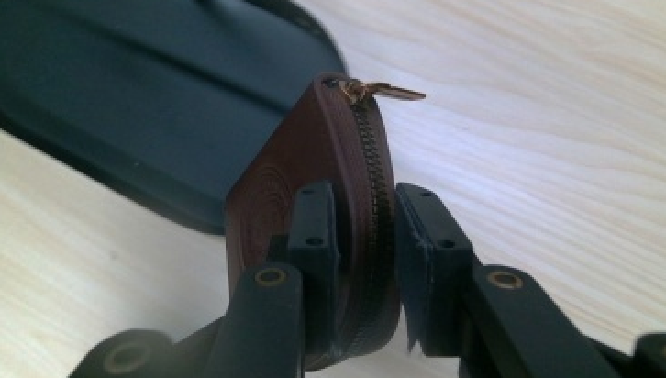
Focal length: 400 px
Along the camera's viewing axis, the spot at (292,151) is 150 mm out.
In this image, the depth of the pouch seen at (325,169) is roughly 120 mm.
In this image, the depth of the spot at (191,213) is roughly 268 mm.
